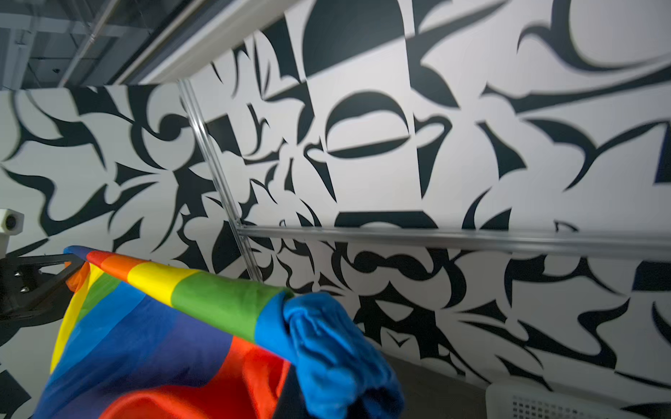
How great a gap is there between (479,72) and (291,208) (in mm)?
587

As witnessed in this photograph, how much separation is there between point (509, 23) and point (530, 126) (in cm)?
14.8

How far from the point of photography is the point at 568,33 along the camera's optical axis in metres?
0.34

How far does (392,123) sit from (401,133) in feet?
0.09

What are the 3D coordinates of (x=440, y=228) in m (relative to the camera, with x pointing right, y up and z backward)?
(0.237, -0.041, -0.563)

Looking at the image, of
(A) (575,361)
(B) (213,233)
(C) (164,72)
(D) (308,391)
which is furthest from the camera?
(B) (213,233)

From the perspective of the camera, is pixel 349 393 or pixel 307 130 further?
pixel 307 130

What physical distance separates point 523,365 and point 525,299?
18.4 centimetres

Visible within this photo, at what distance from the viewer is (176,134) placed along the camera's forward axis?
781 millimetres

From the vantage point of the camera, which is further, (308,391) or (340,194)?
(340,194)

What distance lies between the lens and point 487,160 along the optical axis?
0.46 metres

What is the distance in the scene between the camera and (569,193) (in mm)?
418

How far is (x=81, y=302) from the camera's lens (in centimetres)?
24.9

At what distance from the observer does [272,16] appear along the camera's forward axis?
1.768 ft

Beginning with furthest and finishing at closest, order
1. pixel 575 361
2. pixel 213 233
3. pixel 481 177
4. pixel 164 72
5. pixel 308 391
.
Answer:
1. pixel 213 233
2. pixel 164 72
3. pixel 575 361
4. pixel 481 177
5. pixel 308 391

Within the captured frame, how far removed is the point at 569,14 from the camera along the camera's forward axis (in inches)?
13.28

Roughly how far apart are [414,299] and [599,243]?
0.40 meters

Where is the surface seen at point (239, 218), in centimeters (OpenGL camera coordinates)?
(-38.8, -3.3, -96.2)

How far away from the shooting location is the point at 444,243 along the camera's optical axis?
561 millimetres

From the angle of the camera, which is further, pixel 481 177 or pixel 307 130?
pixel 307 130

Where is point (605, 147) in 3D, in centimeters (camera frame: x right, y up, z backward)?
(39.2, 8.5, -37.3)

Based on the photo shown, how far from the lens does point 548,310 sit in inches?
20.93

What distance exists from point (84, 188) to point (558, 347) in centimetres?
117.6
